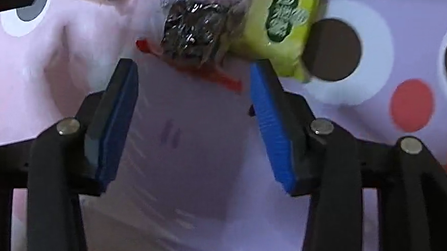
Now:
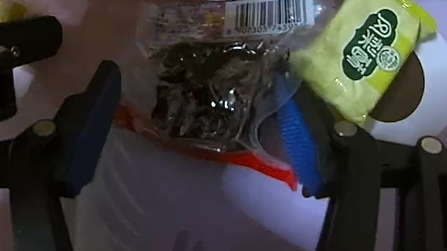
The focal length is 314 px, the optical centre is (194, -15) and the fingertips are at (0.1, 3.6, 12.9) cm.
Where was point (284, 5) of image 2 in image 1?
out of view
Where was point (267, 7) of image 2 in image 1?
out of view
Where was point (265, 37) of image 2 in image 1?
out of view
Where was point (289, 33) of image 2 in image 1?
out of view
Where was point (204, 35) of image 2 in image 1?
out of view
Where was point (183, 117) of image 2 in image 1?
[178, 46]
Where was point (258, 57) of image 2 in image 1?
[225, 12]
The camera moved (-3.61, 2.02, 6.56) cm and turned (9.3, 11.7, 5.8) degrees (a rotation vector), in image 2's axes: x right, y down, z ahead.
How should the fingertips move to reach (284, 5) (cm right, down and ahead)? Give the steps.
Match in image 1: out of view, so can't triangulate
Depth ≈ 13.2 cm
Right of the camera = (x − centre x) × depth / focal length = (284 − 194) × 13.2 / 314 = 3.8 cm
Down from the camera = (y − centre y) × depth / focal length = (5 − (-15)) × 13.2 / 314 = 0.8 cm
From the fingertips = (right, down, depth) − fingertips = (3.8, 0.8, 13.2) − (0.1, 3.6, 12.9) = (3.7, -2.8, 0.3) cm
Between the fingers? no
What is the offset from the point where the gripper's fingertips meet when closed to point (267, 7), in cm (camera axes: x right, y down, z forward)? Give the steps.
Match in image 1: out of view, so can't triangulate
Depth ≈ 13.4 cm
Right of the camera = (x − centre x) × depth / focal length = (267 − 194) × 13.4 / 314 = 3.1 cm
Down from the camera = (y − centre y) × depth / focal length = (7 − (-15)) × 13.4 / 314 = 0.9 cm
From the fingertips = (right, down, depth) − fingertips = (3.1, 0.9, 13.4) − (0.1, 3.6, 12.9) = (3.0, -2.7, 0.5) cm
Between the fingers? no
